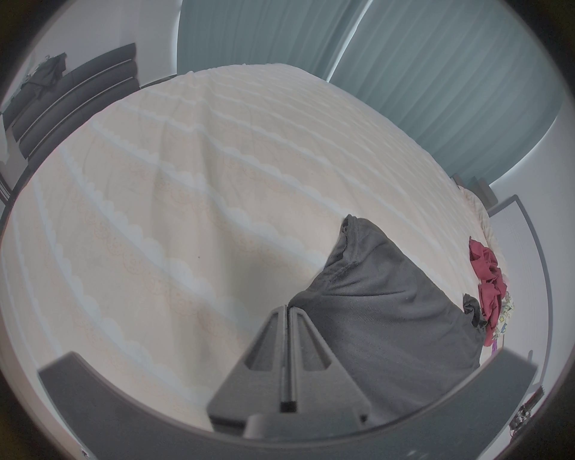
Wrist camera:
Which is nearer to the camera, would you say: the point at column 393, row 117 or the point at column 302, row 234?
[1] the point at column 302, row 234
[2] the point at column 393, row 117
[1] the point at column 302, row 234
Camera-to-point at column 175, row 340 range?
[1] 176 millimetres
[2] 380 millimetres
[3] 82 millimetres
[3] 82 millimetres
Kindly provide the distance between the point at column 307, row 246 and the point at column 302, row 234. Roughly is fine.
12 millimetres
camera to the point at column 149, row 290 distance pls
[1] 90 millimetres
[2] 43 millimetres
[1] 90 millimetres
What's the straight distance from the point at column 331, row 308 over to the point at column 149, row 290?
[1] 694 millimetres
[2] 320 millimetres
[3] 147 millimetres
[3] 147 millimetres
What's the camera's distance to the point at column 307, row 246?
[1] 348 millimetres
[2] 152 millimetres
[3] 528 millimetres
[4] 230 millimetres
[2] 152 millimetres
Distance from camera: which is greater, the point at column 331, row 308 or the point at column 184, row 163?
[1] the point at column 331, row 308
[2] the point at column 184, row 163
[2] the point at column 184, row 163
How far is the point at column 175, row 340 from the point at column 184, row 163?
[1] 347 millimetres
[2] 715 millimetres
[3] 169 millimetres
[3] 169 millimetres
